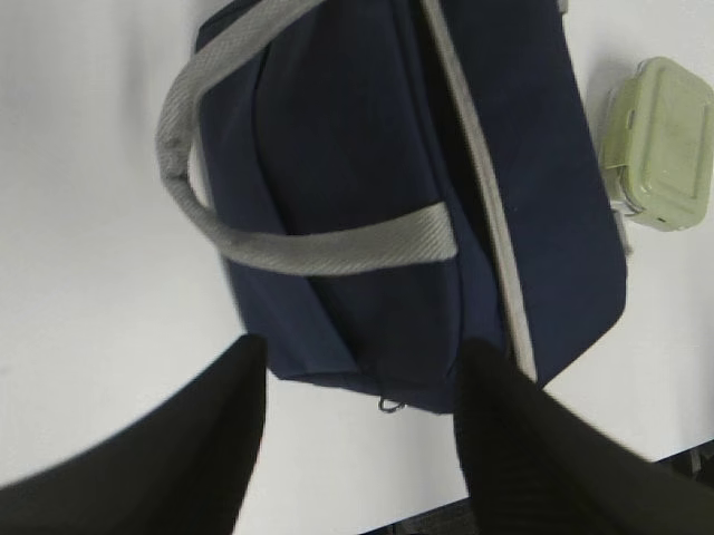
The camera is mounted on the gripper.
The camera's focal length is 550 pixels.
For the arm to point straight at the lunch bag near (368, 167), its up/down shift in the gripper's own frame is 25 millimetres up.
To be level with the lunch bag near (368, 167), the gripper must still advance 130 millimetres.
